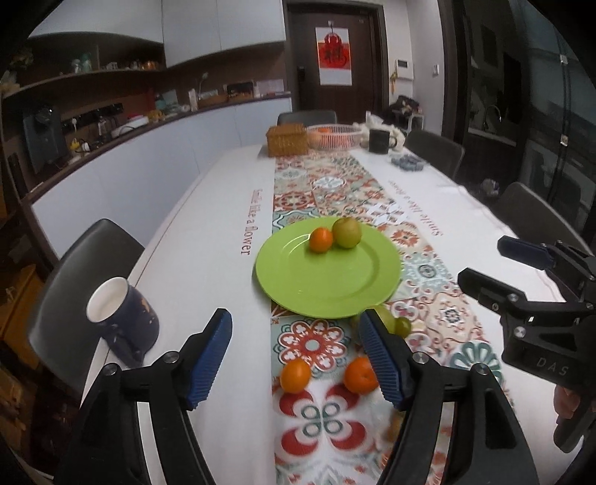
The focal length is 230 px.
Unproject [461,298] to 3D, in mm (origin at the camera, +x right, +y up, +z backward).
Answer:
(250, -67, -274)

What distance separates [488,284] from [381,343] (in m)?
0.085

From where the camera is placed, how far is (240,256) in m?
0.392

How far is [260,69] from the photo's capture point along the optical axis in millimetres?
1543

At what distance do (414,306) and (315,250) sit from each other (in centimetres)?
17.7

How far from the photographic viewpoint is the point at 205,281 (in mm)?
350

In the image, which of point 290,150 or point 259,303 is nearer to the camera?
point 259,303

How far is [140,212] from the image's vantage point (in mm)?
1021

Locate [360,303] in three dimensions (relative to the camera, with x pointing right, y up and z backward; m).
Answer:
(0.081, -0.062, -0.273)

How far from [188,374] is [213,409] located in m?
0.185

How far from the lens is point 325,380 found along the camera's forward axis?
219 mm

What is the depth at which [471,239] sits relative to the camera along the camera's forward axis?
0.376m

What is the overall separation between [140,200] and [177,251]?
35.12 inches

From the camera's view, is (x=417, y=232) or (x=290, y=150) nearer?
(x=417, y=232)

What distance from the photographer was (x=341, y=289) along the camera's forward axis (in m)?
0.311

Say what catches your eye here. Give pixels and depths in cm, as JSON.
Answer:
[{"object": "green plate", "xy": [328, 287], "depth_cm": 31.5}]

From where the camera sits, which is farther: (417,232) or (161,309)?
(417,232)

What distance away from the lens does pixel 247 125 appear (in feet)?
5.442
